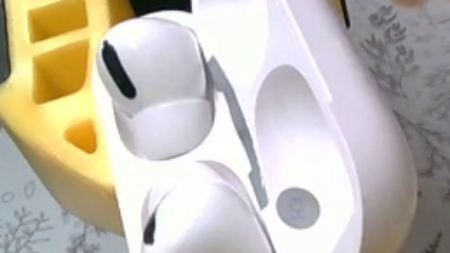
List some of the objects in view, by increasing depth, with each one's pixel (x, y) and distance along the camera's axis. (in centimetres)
small black plastic part: [110, 60], 9.9 cm
white wireless earbud: [154, 70], 9.9 cm

